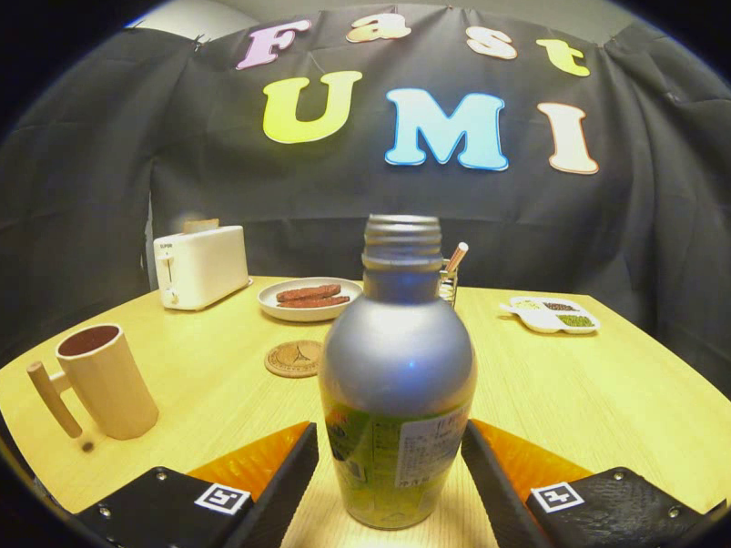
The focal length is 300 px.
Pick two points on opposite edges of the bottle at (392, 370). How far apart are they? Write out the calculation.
Real size ≈ 5.4 cm
Edges: (322, 358), (474, 385)
Apparent size = √((474 - 322)² + (385 - 358)²) = 154 px
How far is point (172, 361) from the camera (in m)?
0.33
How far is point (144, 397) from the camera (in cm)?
19.3
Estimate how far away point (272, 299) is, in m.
0.54
